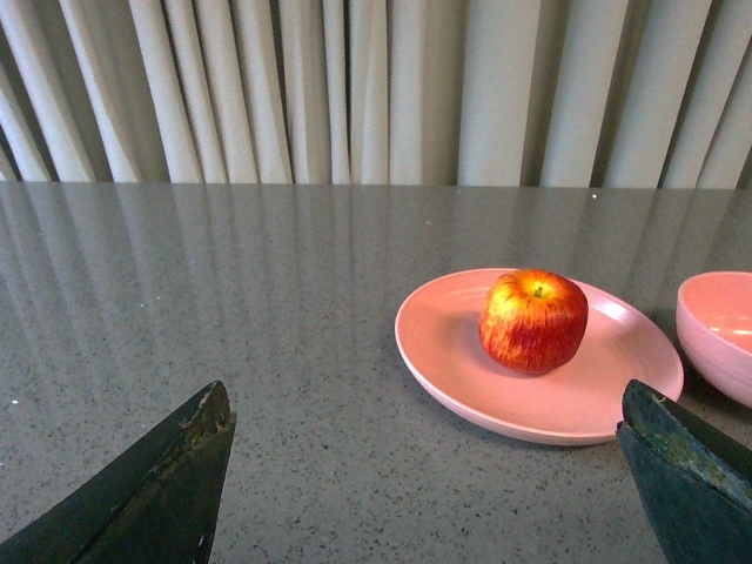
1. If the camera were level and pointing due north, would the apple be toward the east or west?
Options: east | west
east
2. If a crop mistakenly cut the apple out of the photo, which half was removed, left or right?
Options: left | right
right
